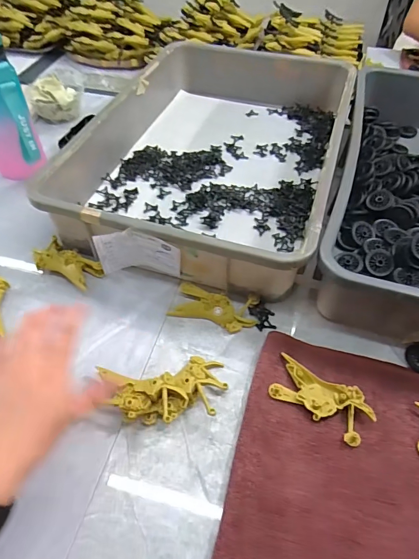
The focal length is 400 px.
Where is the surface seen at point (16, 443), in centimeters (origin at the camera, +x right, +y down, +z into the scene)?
(-14.1, 12.0, 29.3)

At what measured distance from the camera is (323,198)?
48.7 centimetres

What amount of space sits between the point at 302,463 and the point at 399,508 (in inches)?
3.46

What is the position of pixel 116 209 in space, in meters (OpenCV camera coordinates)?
(-0.140, -0.105, 0.605)

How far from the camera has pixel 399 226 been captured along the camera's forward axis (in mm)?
574

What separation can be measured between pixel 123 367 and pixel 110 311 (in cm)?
7.8

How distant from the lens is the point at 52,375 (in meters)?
0.32

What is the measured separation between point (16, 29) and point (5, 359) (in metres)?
0.94

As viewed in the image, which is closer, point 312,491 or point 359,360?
point 312,491

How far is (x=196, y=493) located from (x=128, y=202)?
16.22 inches

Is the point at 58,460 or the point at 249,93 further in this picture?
the point at 249,93

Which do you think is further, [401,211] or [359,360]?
[401,211]

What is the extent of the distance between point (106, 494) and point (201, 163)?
502 millimetres

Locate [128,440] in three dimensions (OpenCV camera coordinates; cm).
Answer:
(-8.0, 15.9, 39.6)

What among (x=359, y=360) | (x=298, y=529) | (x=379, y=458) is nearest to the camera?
(x=298, y=529)

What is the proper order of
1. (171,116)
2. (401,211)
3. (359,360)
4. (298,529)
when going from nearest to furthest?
(298,529), (359,360), (401,211), (171,116)

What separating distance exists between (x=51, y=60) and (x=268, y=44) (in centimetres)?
52.2

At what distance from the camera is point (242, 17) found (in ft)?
3.04

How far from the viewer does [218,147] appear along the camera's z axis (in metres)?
0.71

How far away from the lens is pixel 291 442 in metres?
0.39

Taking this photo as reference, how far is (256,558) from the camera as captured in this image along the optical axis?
33.1cm

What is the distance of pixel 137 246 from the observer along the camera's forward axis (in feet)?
1.58

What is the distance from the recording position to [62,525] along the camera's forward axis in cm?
35.0
